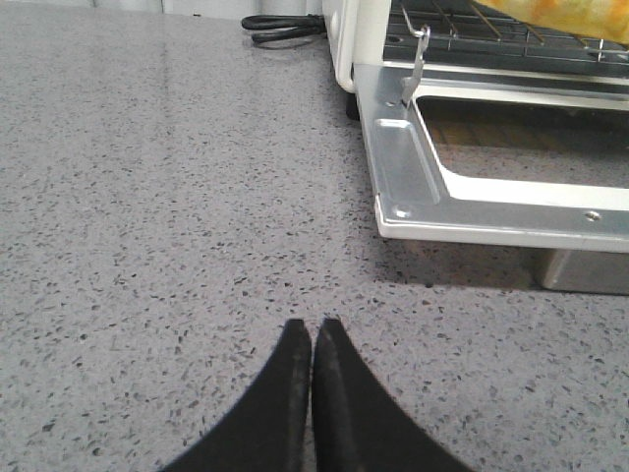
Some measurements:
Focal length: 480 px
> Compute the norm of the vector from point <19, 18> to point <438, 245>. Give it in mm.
Best guess: 480 mm.
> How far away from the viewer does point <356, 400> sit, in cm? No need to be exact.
The camera is 8 cm from point <356, 400>.
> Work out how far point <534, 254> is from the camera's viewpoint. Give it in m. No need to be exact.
Approximately 0.20 m.
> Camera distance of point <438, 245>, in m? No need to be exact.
That's 0.21 m.
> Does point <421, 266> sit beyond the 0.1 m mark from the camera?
yep
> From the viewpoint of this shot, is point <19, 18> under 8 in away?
nope
